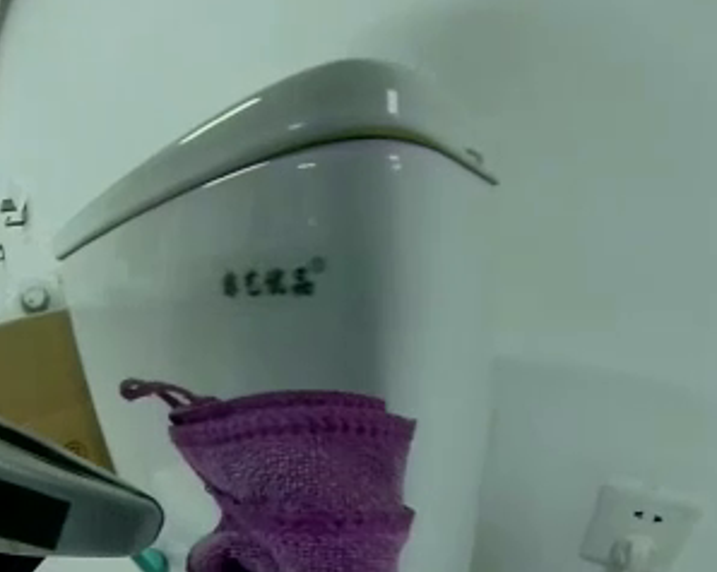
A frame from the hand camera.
The z-distance from the camera to the purple cloth at pixel (297, 539) is 6.4 centimeters.
The z-distance from the camera to the surface at (518, 111) is 27.0 centimeters.
The z-distance from the camera to the surface at (135, 534) is 10.9 centimeters.
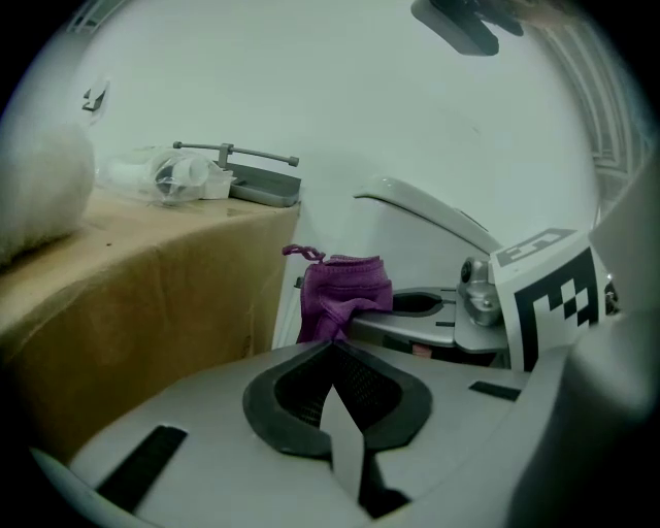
The z-distance from the camera to the surface at (387, 167) is 31.8 centimeters.
The z-distance from the camera to the surface at (299, 157) is 30.8 centimeters.
The z-distance from the camera to the surface at (250, 178) is 31.2 centimeters.
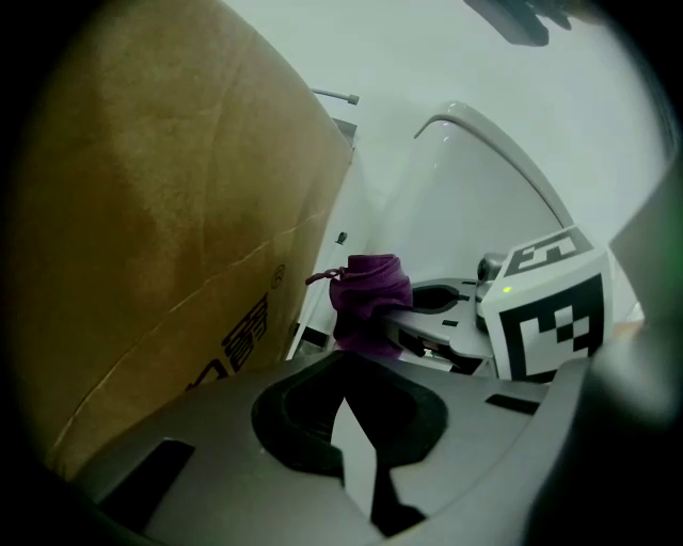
The z-distance from the camera to the toilet at pixel (464, 187) is 12.7 centimeters.
The z-distance from the camera to the surface at (471, 205) is 13.4 centimeters.
The z-distance from the camera to the surface at (480, 177) is 11.8 centimeters.
